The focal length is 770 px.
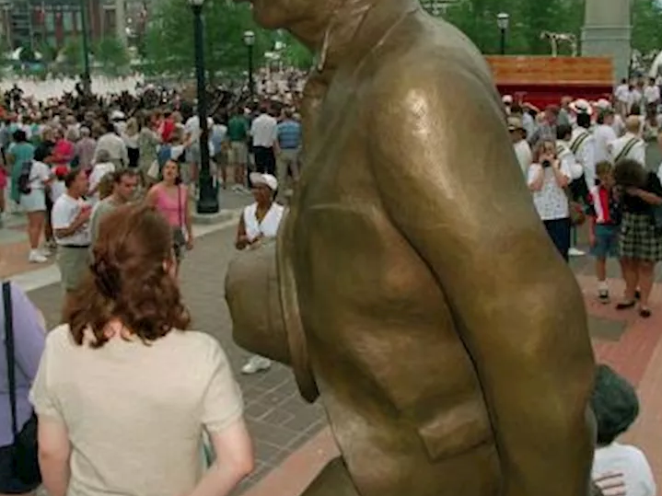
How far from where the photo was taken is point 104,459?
2209 millimetres

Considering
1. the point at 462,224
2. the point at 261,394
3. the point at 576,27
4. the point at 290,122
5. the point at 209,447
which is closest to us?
the point at 462,224

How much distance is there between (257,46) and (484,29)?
12.5 m

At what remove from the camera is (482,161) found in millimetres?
1163

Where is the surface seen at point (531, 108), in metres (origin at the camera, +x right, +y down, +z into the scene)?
(4.31, -3.02, 16.47)

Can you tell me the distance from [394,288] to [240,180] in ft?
53.3

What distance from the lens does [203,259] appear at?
1084cm

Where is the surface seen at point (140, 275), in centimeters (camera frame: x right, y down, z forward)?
(-55, 8, 219)

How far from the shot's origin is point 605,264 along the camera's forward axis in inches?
361

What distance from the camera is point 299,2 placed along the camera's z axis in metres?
1.42

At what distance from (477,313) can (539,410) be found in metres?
0.17

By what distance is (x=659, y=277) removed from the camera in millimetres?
9638

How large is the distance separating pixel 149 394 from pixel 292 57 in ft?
235

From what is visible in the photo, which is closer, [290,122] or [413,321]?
[413,321]

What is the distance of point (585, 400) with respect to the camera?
1.18 m

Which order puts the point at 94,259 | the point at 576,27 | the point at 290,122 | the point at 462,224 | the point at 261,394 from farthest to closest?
the point at 576,27 > the point at 290,122 > the point at 261,394 > the point at 94,259 > the point at 462,224

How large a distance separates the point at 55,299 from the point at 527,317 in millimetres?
8954

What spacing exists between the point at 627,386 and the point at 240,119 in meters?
14.7

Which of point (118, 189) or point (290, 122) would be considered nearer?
point (118, 189)

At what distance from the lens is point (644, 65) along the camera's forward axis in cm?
5275

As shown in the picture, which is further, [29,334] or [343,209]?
[29,334]

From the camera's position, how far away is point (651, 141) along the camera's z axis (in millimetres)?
21947

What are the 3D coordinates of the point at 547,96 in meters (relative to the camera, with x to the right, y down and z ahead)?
(6.35, -4.48, 22.50)
